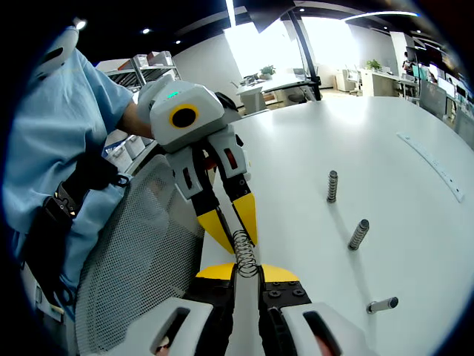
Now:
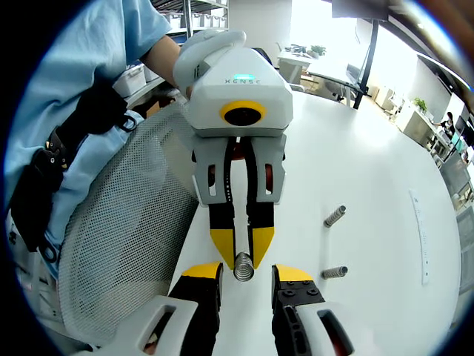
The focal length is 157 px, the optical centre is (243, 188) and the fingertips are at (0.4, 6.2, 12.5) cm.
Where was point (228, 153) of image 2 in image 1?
[195, 156]
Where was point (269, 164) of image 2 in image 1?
[227, 148]
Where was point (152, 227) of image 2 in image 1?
[165, 269]
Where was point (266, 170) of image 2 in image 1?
[226, 153]
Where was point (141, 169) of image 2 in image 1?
[143, 218]
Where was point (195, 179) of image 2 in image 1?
[178, 185]
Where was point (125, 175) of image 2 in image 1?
[129, 224]
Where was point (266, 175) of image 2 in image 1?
[227, 157]
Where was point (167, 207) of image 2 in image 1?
[175, 250]
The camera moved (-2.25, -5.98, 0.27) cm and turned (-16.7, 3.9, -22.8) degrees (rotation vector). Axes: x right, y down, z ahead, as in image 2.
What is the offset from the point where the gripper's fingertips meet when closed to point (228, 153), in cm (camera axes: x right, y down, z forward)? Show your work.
Match in image 1: (195, 156)
Lens distortion: small
Without the rotation = (195, 156) rotated by (16.7, -3.9, 22.8) degrees = (205, 82)
Shift in y = 82 − 153 = -71 px
Pixels from centre = 82 − 188 = -106 px
Depth = (focal length × move down − pixels from centre × move ahead) ÷ shift = (157 × (-5.98) − (-106) × 0.27) ÷ (-71) = (-938.86 − (-28.62)) ÷ (-71) = -910.24 ÷ (-71) = 12.8 cm
Right of the camera ≈ -1.3 cm
Down from the camera ≈ -3.0 cm
Offset = (right, down, depth) − fingertips = (-1.3, -3.0, 12.8) − (0.4, 6.2, 12.5) = (-1.7, -9.2, 0.3) cm
If I closed now, would that point be between the fingertips? no
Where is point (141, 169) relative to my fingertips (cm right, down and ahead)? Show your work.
Match in image 1: (143, 218)
Lens distortion: large, but it has little effect on this depth
Without the rotation = (143, 218) rotated by (16.7, -3.9, 22.8) degrees = (130, 127)
Shift in y = 127 − 169 = -42 px
Pixels from centre = 127 − 188 = -61 px
Depth = (focal length × move down − pixels from centre × move ahead) ÷ shift = (157 × (-5.98) − (-61) × 0.27) ÷ (-42) = (-938.86 − (-16.47)) ÷ (-42) = -922.39 ÷ (-42) = 22.0 cm
Right of the camera ≈ -17.0 cm
Down from the camera ≈ -3.2 cm
Offset = (right, down, depth) − fingertips = (-17.0, -3.2, 22.0) − (0.4, 6.2, 12.5) = (-17.4, -9.4, 9.5) cm
If I closed now, would that point be between the fingertips? no
